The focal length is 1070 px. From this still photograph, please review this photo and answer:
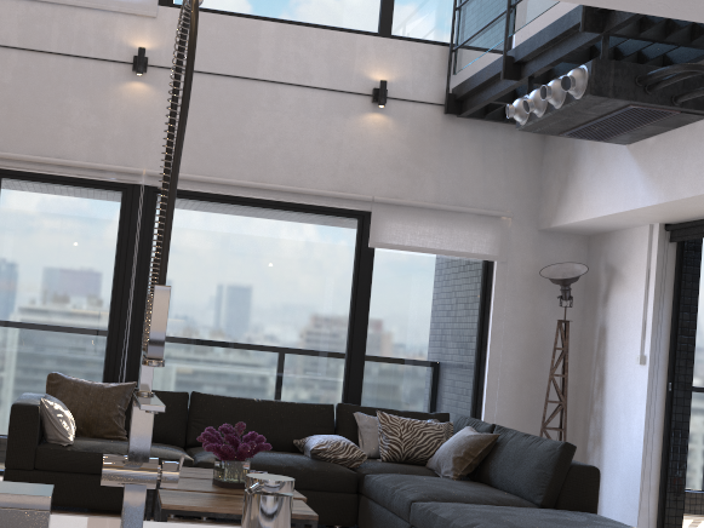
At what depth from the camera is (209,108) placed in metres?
7.42

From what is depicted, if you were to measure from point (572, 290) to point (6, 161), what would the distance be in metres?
4.12

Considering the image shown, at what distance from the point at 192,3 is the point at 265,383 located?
6.21 m

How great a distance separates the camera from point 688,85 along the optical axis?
578 cm

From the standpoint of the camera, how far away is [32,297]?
23.4 ft

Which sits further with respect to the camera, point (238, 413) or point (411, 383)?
point (411, 383)

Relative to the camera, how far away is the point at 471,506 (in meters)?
5.12

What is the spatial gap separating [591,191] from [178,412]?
3.03 meters

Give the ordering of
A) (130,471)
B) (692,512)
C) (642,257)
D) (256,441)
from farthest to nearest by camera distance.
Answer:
1. (692,512)
2. (642,257)
3. (256,441)
4. (130,471)

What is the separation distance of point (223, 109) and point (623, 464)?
141 inches

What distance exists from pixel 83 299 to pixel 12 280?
19.2 inches

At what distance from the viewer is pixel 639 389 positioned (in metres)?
7.09

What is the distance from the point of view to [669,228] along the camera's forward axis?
702cm

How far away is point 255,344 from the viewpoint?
7487mm

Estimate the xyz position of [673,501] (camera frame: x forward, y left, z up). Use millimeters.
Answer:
(6991, -2027, -1512)

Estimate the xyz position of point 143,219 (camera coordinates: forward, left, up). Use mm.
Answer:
(7296, 1431, 304)

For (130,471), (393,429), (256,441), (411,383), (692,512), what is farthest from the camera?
(692,512)

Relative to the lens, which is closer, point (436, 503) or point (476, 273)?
point (436, 503)

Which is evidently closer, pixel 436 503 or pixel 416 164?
pixel 436 503

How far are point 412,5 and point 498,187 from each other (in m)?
1.46

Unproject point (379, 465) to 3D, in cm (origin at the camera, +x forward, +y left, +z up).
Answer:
(647, -16, -121)

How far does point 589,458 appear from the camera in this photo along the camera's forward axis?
25.1ft

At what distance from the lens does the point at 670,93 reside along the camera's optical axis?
575cm
